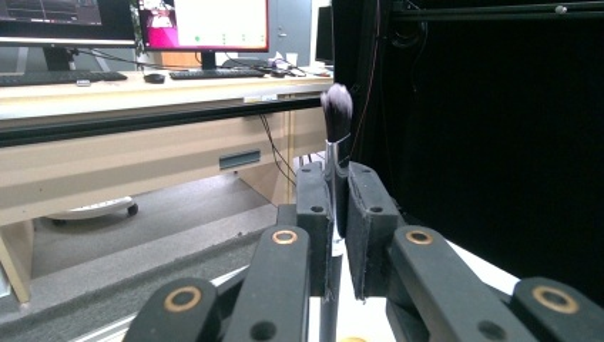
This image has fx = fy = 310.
Prompt: Depth to point <480, 200>, please.
Response: About 119.9 cm.

Prompt: Depth to point <537, 150>, please.
Response: About 100.5 cm.

Prompt: Depth to point <312, 24>, please.
Response: About 326.0 cm.

Prompt: Depth to point <285, 40>, please.
Response: About 323.9 cm.

Prompt: Depth to point <465, 281>, please.
Response: About 5.7 cm.

